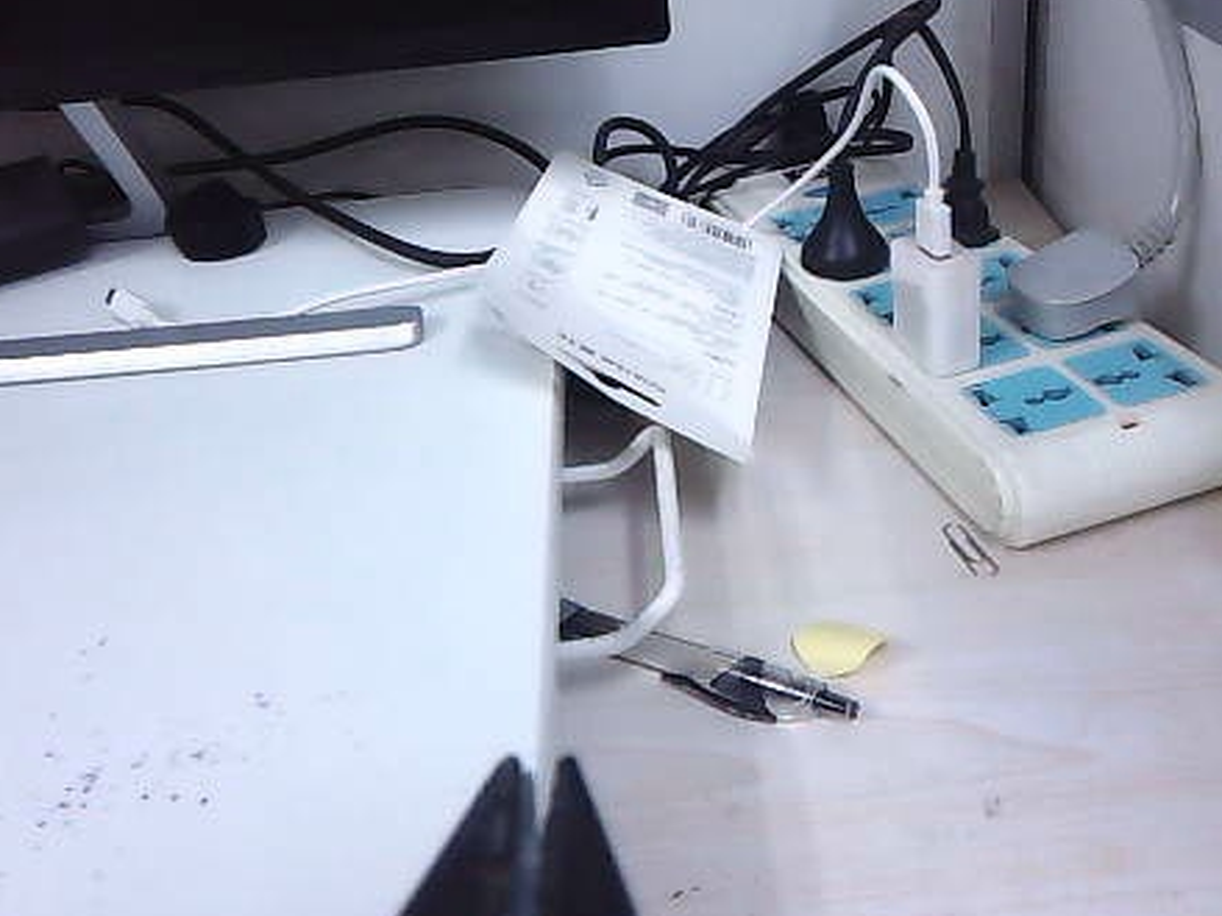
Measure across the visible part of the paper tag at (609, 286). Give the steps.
Actual size ≈ 10.3 cm
Edges: (504, 241), (765, 353)
Apparent size = √((765 - 504)² + (353 - 241)²) = 284 px
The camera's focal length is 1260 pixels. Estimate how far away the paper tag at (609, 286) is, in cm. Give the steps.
Depth = focal length · actual size / apparent size = 1260 · 10.3 / 284 = 45.7 cm
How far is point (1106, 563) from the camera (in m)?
0.394
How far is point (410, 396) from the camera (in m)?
0.409
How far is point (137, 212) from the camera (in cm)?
54.3
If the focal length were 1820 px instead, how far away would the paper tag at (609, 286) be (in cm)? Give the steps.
Depth = focal length · actual size / apparent size = 1820 · 10.3 / 284 = 66.0 cm
